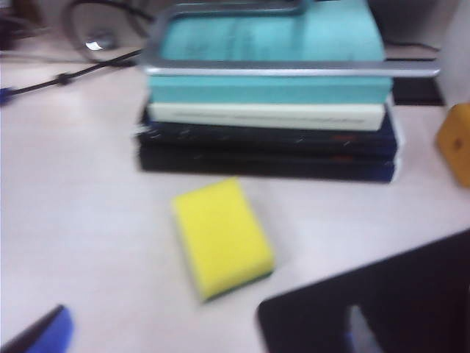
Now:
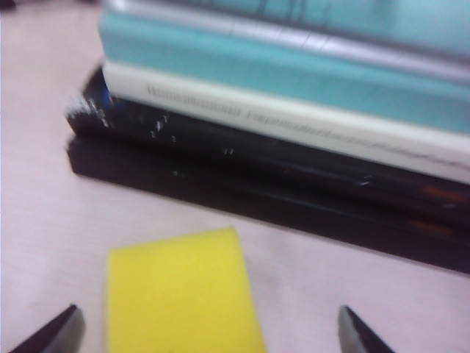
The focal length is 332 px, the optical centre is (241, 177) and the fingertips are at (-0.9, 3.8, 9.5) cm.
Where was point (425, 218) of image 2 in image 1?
[337, 153]
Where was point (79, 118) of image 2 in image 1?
[142, 135]
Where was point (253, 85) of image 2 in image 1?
[232, 100]
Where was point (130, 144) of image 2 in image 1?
[171, 145]
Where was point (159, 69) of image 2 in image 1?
[181, 101]
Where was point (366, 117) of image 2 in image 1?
[293, 105]
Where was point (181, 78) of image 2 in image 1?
[193, 103]
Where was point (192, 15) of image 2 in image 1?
[194, 69]
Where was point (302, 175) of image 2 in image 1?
[266, 143]
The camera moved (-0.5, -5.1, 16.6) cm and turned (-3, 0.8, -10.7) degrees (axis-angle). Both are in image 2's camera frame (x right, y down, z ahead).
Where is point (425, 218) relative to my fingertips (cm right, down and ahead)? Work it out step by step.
In image 1: (337, 153)
Lens distortion: small
Without the rotation = (337, 153) rotated by (3, -0.8, 10.7) degrees = (337, 154)
Disparity in x = 337 - 425 = -88 px
Pixels from centre = 337 - 241 = 96 px
Depth = (focal length * move right - pixels from centre * move ahead) / disparity = (332 * (-0.5) - 96 * 16.6) / (-88) = (-166 - 1593.6) / (-88) = -1759.6 / (-88) = 20.0 cm
Right of the camera = (x - centre x) * depth / focal length = (425 - 241) * 20.0 / 332 = 11.1 cm
Down from the camera = (y - centre y) * depth / focal length = (218 - 177) * 20.0 / 332 = 2.5 cm
Offset = (right, down, depth) - fingertips = (11.1, 2.5, 20.0) - (-0.9, 3.8, 9.5) = (12.0, -1.3, 10.5) cm
Between the fingers? no
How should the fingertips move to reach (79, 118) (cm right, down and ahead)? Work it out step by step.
In image 1: (142, 135)
Lens distortion: small
Without the rotation = (142, 135) rotated by (3, -0.8, 10.7) degrees = (147, 99)
Disparity in x = 147 - 79 = 68 px
Pixels from centre = 147 - 241 = -94 px
Depth = (focal length * move right - pixels from centre * move ahead) / disparity = (332 * (-0.5) - (-94) * 16.6) / 68 = (-166 - (-1560.4)) / 68 = 1394.4 / 68 = 20.5 cm
Right of the camera: about -9.8 cm
Down from the camera: about -3.6 cm
Offset = (right, down, depth) - fingertips = (-9.8, -3.6, 20.5) - (-0.9, 3.8, 9.5) = (-8.9, -7.4, 11.0) cm
Between the fingers? no
